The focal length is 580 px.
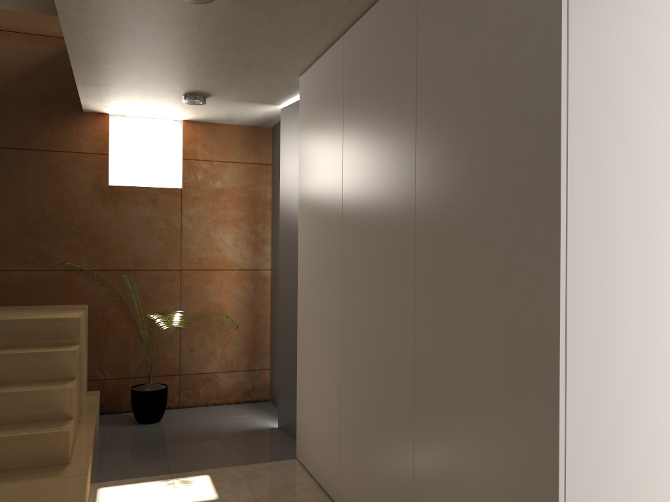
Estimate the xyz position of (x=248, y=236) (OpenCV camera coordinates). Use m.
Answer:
(-0.79, -0.13, 5.28)

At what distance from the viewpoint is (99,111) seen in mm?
4795

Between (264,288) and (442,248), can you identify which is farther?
(264,288)

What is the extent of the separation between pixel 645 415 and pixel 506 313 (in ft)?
1.52

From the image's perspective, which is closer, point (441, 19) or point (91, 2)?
point (441, 19)

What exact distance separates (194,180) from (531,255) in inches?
156

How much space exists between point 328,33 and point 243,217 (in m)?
2.49

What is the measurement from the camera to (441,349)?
2.08 m

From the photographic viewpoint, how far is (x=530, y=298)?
1632mm

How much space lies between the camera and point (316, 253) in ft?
11.2

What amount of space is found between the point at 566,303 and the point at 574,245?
0.16 metres

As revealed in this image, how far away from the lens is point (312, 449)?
3455 millimetres

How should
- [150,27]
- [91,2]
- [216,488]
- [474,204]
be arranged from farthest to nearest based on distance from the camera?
[216,488], [150,27], [91,2], [474,204]

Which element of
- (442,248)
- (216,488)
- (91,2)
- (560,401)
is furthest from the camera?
(216,488)

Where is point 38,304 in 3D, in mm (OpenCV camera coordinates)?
(-2390, 436, 4684)

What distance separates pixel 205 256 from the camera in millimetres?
5145

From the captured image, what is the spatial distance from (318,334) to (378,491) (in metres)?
1.02

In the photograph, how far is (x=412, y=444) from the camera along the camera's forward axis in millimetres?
2281

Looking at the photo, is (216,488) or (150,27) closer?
(150,27)

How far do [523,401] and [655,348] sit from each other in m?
0.40

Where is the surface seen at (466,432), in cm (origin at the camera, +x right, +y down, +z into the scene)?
(44, 60, 193)

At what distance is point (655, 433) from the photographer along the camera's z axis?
164 centimetres

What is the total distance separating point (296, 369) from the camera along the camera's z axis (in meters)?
4.27
